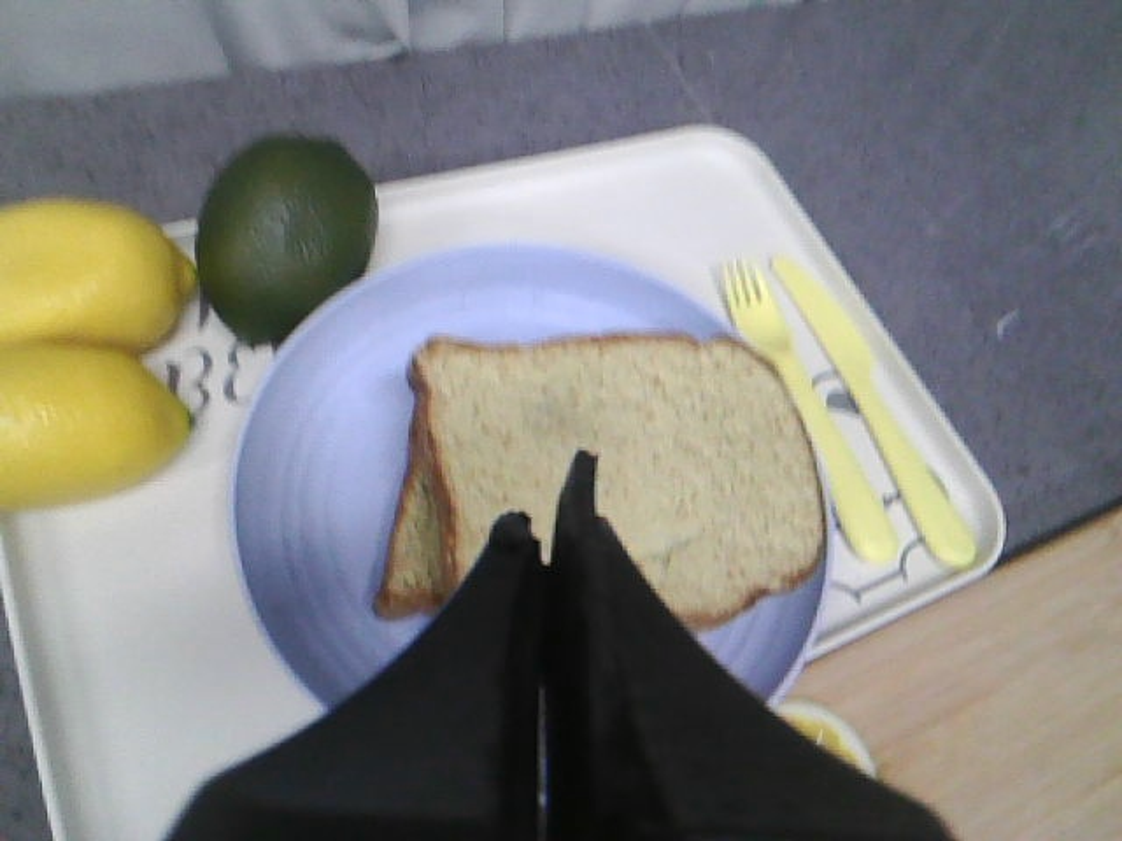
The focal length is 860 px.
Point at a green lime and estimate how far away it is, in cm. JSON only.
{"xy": [284, 237], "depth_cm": 31.3}
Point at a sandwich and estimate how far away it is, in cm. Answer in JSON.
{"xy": [617, 470], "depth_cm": 29.2}
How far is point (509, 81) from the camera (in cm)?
46.1
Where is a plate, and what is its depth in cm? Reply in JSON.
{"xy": [325, 475], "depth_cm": 33.4}
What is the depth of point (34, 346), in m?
0.275
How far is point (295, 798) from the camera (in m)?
0.053
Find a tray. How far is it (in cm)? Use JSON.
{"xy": [106, 614], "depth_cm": 29.5}
